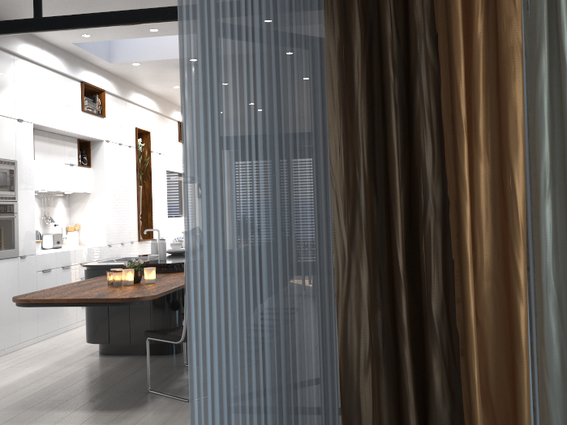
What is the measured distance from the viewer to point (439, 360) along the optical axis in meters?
2.33

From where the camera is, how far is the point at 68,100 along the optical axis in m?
8.69

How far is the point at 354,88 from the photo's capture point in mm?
2320

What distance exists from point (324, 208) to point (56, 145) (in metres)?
7.05

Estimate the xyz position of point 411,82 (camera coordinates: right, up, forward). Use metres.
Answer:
(0.42, 0.42, 2.34)

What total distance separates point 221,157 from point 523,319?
113 centimetres

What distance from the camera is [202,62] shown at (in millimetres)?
2531

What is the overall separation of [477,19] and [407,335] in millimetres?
1039

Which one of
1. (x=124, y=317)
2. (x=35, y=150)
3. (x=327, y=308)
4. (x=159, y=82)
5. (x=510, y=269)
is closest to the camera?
(x=510, y=269)

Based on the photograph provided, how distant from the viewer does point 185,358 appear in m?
6.35

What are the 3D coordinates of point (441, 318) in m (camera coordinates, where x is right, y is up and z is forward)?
(0.51, -0.34, 2.33)

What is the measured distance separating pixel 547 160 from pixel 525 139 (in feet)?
0.32

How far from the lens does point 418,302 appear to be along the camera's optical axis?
2.35 meters

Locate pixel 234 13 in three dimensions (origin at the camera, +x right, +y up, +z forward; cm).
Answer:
(-17, 70, 249)

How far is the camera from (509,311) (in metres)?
2.29

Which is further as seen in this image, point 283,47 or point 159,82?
point 159,82

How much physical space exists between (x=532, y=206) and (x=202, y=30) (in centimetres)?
127

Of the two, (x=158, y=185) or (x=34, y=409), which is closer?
(x=34, y=409)

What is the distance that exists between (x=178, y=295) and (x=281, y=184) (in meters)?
4.46

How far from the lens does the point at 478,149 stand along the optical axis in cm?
233

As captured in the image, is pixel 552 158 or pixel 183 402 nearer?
pixel 552 158

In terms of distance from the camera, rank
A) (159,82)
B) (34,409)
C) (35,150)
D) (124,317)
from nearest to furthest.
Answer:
1. (34,409)
2. (124,317)
3. (35,150)
4. (159,82)

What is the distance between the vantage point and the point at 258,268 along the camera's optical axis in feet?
8.15
